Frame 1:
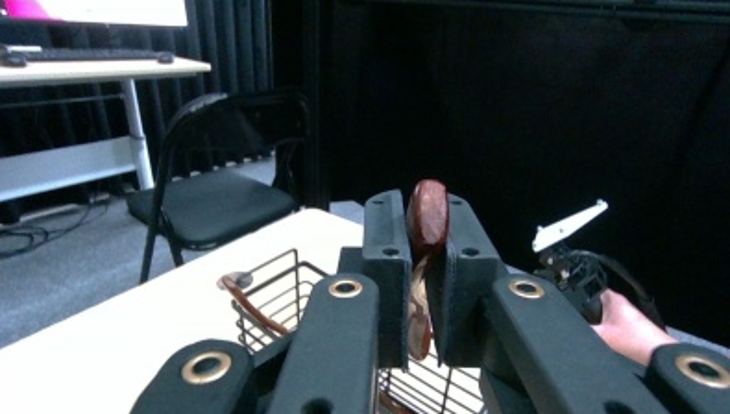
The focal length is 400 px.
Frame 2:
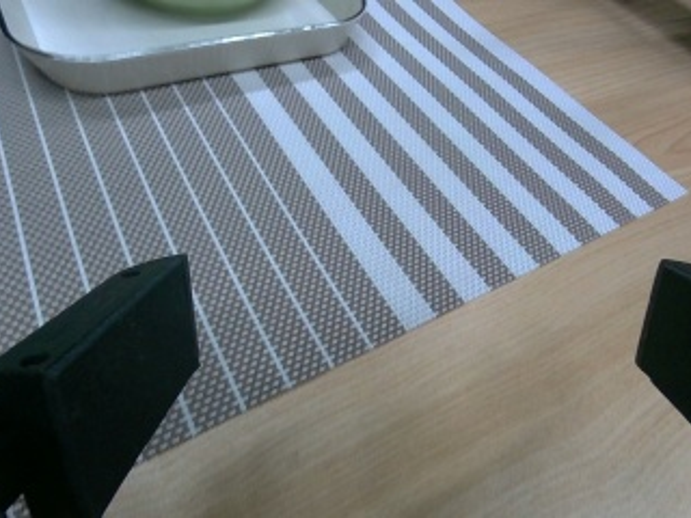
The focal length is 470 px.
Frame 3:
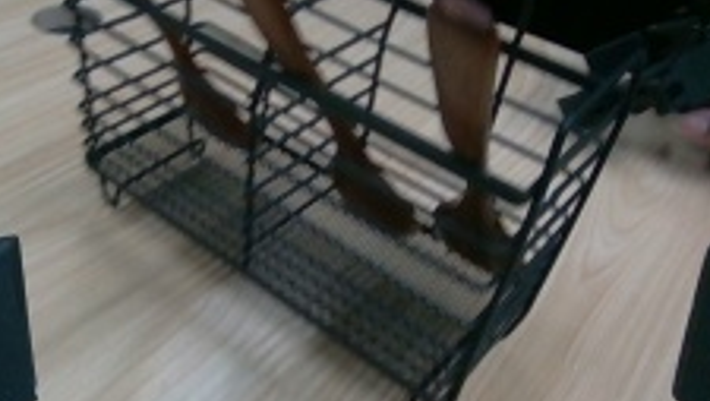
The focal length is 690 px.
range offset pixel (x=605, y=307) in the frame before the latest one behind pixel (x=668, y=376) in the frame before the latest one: 70 millimetres.
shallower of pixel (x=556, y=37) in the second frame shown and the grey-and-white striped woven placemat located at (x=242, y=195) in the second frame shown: The grey-and-white striped woven placemat located at (x=242, y=195) in the second frame shown.
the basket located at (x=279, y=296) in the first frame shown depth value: 526 millimetres.
